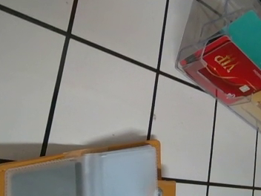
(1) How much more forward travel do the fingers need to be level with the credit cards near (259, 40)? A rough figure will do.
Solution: 209 mm forward.
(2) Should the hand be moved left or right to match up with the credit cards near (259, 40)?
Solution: Right, as far as I can tell.
